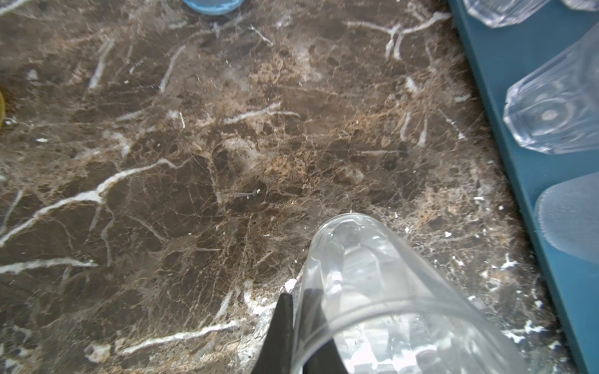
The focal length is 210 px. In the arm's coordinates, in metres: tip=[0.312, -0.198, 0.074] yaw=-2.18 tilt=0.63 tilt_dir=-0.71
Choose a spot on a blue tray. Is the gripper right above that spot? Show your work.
Blue tray: at (506, 52)
Going straight down, the gripper lands at: (297, 304)
Error right in the image ≈ 0.188 m
Error up in the image ≈ 0.169 m
Image right, in the arm's axes = (cos(yaw), sin(yaw)) = (cos(-2.18), sin(-2.18)) = (-0.572, -0.820)
Image up, in the arm's axes = (-sin(yaw), cos(yaw)) = (0.820, -0.572)
Move = error right · image right + error up · image up = 0.188 · (-0.572, -0.820) + 0.169 · (0.820, -0.572) = (0.031, -0.251) m
Goal = tip + move = (0.312, -0.198) + (0.031, -0.251) = (0.343, -0.449) m
Length of the move = √(0.031² + (-0.251)²) = 0.253 m
Lined up (within 0.02 m)? 0.253 ≥ 0.02, so no
